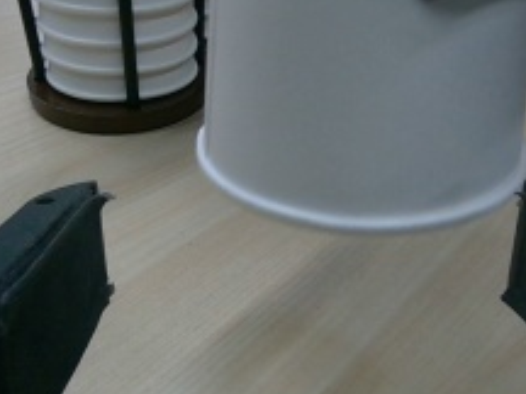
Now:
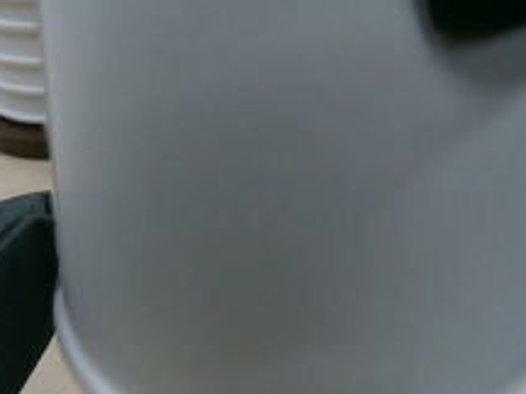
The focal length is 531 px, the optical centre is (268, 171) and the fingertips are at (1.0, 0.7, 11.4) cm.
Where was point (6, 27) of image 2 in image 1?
[72, 11]
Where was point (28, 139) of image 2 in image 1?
[88, 115]
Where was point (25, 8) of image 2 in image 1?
out of view
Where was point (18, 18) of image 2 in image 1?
[85, 2]
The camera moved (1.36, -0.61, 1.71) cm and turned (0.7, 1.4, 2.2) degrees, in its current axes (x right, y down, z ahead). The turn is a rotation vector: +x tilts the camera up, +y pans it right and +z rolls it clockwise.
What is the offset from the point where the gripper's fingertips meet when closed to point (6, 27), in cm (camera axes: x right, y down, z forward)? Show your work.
Same point in image 1: (72, 11)
Lens distortion: small
Without the rotation = (72, 11) rotated by (-0.7, -1.4, -2.2) degrees = (52, 24)
Disparity in x = 52 - 6 = 46 px
Pixels from centre = 52 - 268 = -216 px
Depth = (focal length * move right - pixels from centre * move ahead) / disparity = (531 * 1.36 - (-216) * 1.71) / 46 = (722.16 - (-369.36)) / 46 = 1091.52 / 46 = 23.7 cm
Right of the camera = (x - centre x) * depth / focal length = (6 - 268) * 23.7 / 531 = -11.7 cm
Down from the camera = (y - centre y) * depth / focal length = (27 - 171) * 23.7 / 531 = -6.4 cm
Offset = (right, down, depth) - fingertips = (-11.7, -6.4, 23.7) - (1.0, 0.7, 11.4) = (-12.7, -7.1, 12.3) cm
Between the fingers? no
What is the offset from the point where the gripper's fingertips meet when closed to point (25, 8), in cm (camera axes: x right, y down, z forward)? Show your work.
Same point in image 1: out of view, so can't triangulate
Depth ~ 22.5 cm
Right of the camera = (x - centre x) * depth / focal length = (25 - 268) * 22.5 / 531 = -10.3 cm
Down from the camera = (y - centre y) * depth / focal length = (8 - 171) * 22.5 / 531 = -6.9 cm
Offset = (right, down, depth) - fingertips = (-10.3, -6.9, 22.5) - (1.0, 0.7, 11.4) = (-11.3, -7.6, 11.1) cm
Between the fingers? no
